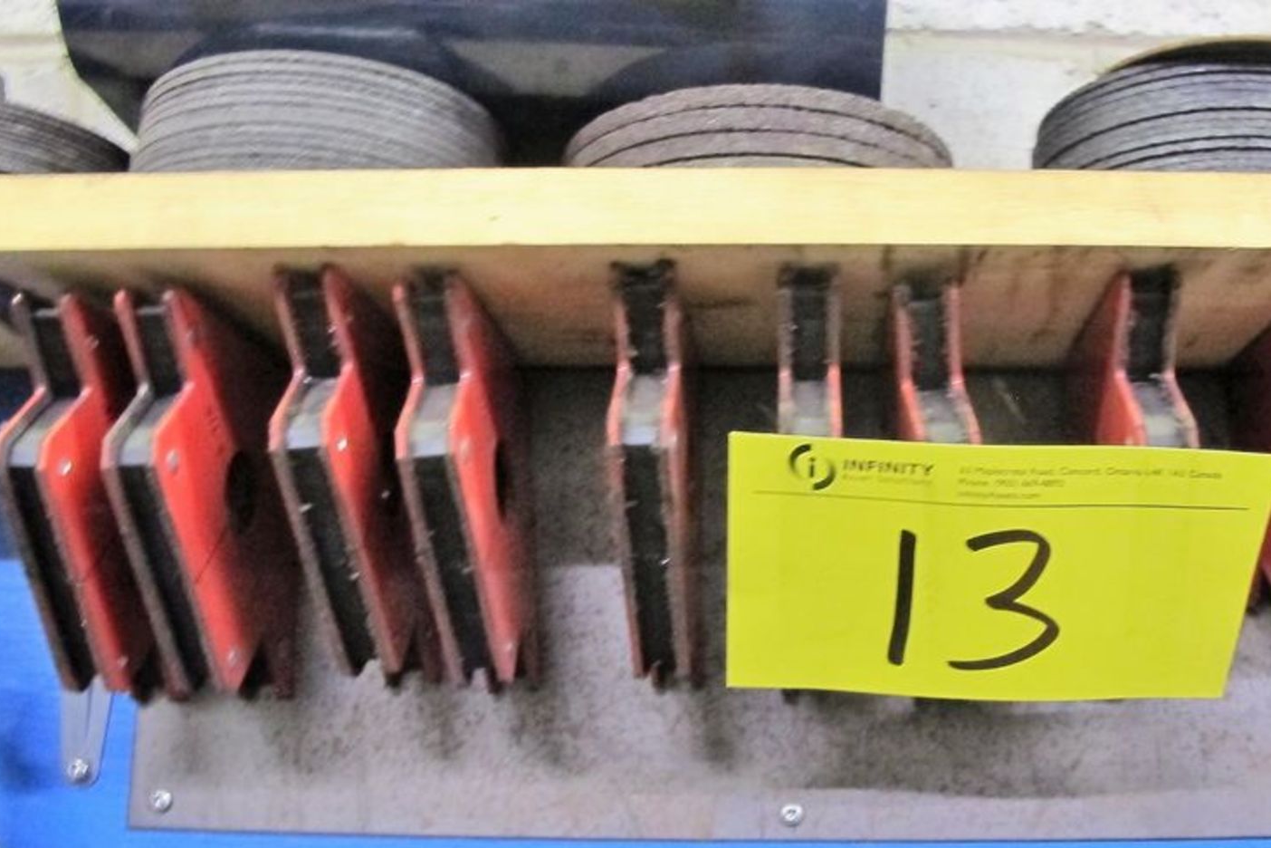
Give an estimate of the overall length of the yellow auction tag.
It comes to about 13.5 cm.
What distance separates the yellow auction tag from the camera?
Looks like 47.4 cm.
